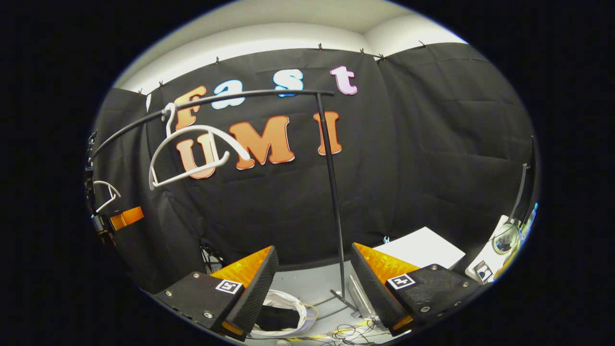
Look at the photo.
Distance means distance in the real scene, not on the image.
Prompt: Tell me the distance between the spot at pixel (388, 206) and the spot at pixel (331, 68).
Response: approx. 140.7 cm

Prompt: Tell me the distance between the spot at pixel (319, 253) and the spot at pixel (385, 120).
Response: approx. 142.4 cm

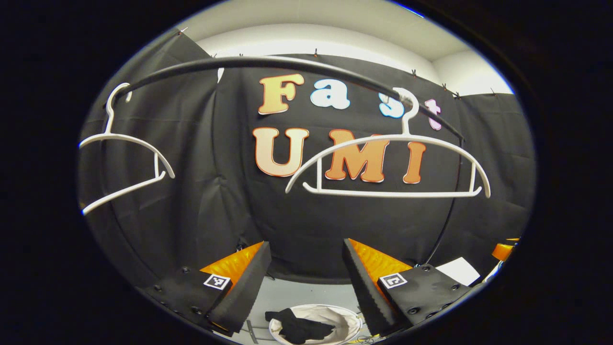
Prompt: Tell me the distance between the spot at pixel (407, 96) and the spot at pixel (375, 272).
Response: approx. 26.5 cm

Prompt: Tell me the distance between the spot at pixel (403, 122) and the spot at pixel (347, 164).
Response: approx. 59.9 cm

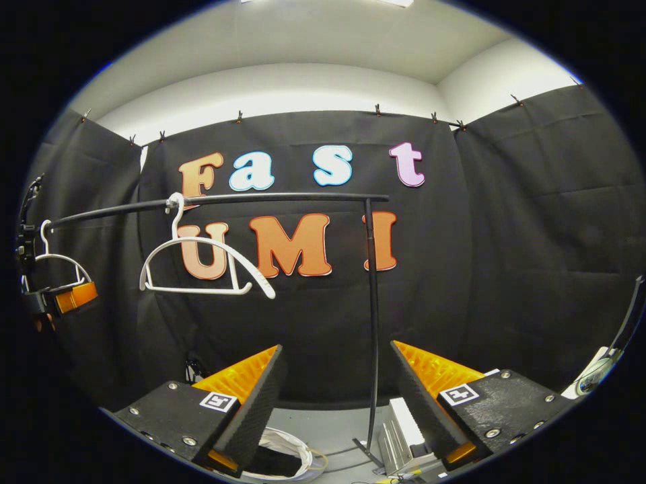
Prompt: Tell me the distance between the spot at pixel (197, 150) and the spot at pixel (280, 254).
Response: approx. 93.1 cm

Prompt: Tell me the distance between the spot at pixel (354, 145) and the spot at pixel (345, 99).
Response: approx. 63.8 cm

